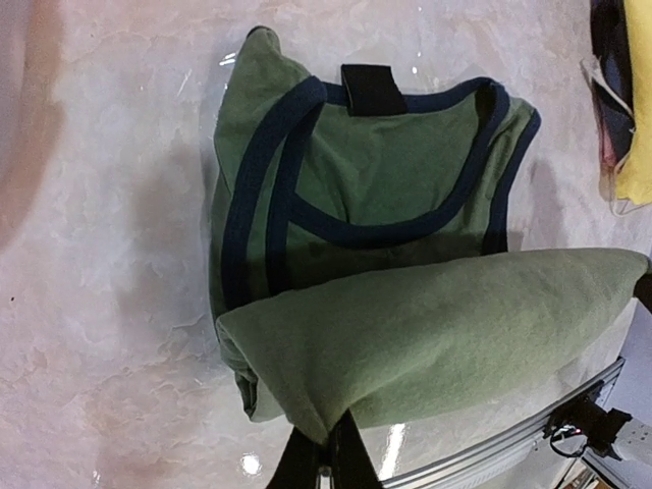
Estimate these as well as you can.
- How long would a straight line from point (594, 437) to the small black label @ (372, 89) be (centimetres)?
- I get 68.9 cm.
- does the camera sit more than 10 cm from the small black label @ (372, 89)
- Yes.
- Does the camera see point (594, 437) from a shorter distance than point (47, 116)?
- No.
- Report the point-to-point distance between point (47, 116) and point (219, 188). (in centimetres)
- roughly 13.1 cm
